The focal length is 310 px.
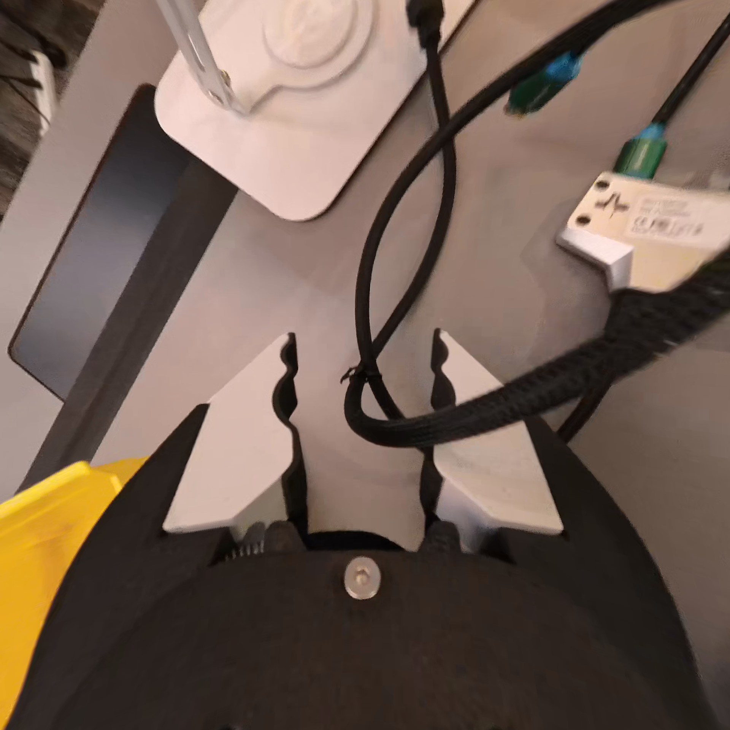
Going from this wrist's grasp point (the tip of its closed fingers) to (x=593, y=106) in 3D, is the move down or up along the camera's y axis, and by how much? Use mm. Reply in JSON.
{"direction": "up", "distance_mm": 140}

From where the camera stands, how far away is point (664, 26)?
0.177 m

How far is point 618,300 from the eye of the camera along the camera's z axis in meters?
0.175

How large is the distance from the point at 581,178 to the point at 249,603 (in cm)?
25.2

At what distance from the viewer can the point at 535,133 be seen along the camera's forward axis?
19.0 centimetres

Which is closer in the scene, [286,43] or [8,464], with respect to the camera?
[286,43]

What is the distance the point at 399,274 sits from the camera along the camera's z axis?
205 millimetres

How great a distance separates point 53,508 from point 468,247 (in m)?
0.283

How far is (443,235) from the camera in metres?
0.194

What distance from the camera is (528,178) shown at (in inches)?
7.50

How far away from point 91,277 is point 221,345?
0.424 feet

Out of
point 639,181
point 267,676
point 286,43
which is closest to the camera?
point 267,676

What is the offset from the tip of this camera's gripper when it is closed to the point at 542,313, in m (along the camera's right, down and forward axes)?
(0.109, -0.016, 0.038)

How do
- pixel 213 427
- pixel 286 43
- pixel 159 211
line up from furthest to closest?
pixel 159 211 > pixel 286 43 > pixel 213 427

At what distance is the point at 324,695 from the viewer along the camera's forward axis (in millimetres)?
38

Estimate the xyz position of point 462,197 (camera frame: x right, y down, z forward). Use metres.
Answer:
(0.063, -0.108, 0.197)

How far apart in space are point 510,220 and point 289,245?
0.484ft

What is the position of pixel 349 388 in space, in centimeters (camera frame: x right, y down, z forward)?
(-0.7, 1.1, 14.3)

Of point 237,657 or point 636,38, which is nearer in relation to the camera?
point 237,657

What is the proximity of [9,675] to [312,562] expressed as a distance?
0.953ft

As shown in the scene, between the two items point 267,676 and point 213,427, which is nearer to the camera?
point 267,676

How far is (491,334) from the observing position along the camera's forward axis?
0.639 feet

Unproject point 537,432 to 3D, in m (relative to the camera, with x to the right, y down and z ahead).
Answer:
(0.045, 0.018, 0.080)

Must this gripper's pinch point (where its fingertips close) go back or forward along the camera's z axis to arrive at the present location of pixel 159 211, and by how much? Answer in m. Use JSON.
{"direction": "forward", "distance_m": 0.085}

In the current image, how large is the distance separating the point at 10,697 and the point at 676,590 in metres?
0.401

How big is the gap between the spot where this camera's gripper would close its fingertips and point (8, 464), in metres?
0.343

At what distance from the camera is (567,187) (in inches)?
7.34
